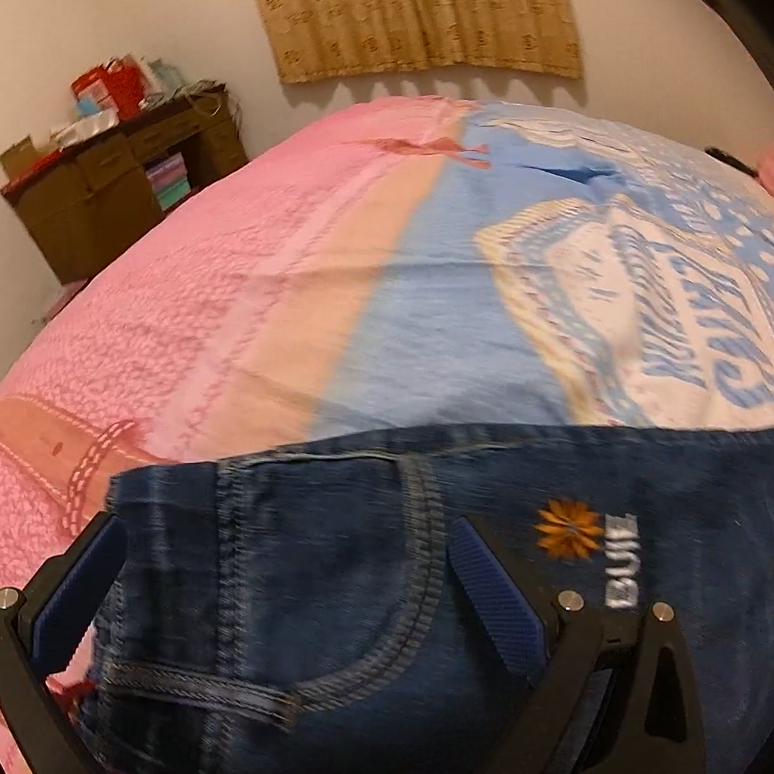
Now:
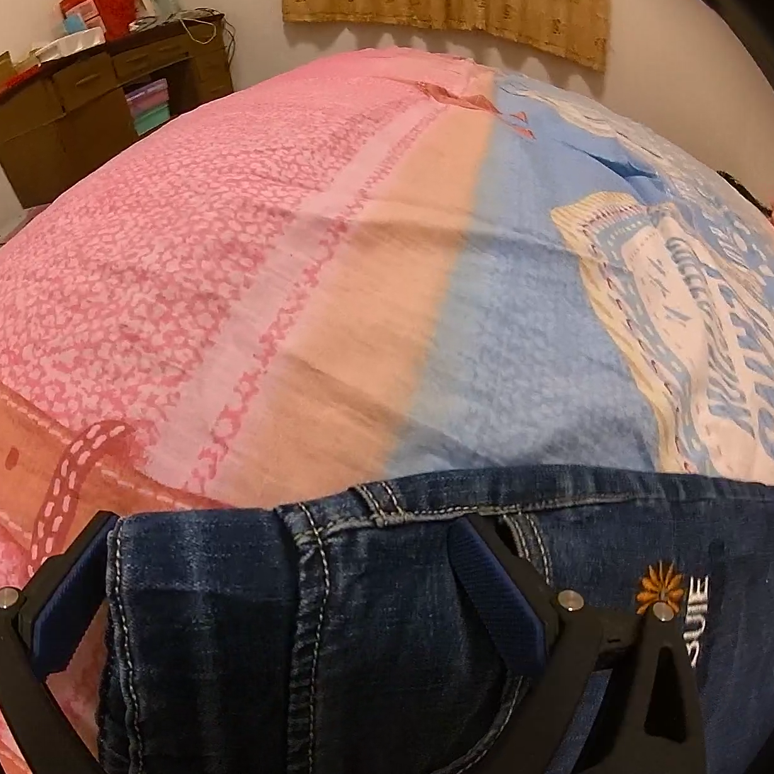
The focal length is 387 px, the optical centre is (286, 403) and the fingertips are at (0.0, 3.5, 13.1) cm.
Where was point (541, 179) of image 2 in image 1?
[477, 206]
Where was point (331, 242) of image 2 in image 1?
[276, 291]
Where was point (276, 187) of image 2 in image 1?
[239, 259]
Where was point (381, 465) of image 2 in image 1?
[299, 432]
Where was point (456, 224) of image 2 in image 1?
[375, 261]
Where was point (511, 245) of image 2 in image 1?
[423, 268]
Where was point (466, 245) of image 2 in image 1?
[381, 276]
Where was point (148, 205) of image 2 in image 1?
[152, 282]
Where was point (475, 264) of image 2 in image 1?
[387, 288]
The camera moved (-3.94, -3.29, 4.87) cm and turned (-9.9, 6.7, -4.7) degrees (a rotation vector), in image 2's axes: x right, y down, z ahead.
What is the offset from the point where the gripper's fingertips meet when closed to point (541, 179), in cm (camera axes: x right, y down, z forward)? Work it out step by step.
Same point in image 1: (477, 206)
Lens distortion: too large to triangulate
Estimated depth ≈ 19.1 cm
Right of the camera ≈ 17.8 cm
Down from the camera ≈ -15.6 cm
Offset = (right, down, depth) − fingertips = (17.8, -15.6, 19.1) − (0.0, 3.5, 13.1) = (17.8, -19.1, 6.0) cm
Between the fingers? no
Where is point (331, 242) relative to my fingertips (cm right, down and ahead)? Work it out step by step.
Same point in image 1: (276, 291)
Lens distortion: small
Without the rotation = (276, 291) rotated by (9.9, -6.7, 4.7) degrees = (241, 210)
Parallax in x = 241 − 331 = -90 px
Pixels from centre = 241 − 286 = -45 px
Depth = (focal length × move right − pixels from centre × move ahead) / parallax = (387 × (-3.94) − (-45) × 4.87) / (-90) = (-1524.78 − (-219.15)) / (-90) = -1305.63 / (-90) = 14.5 cm
Right of the camera ≈ 1.8 cm
Down from the camera ≈ -6.4 cm
Offset = (right, down, depth) − fingertips = (1.8, -6.4, 14.5) − (0.0, 3.5, 13.1) = (1.8, -9.9, 1.4) cm
Between the fingers? no
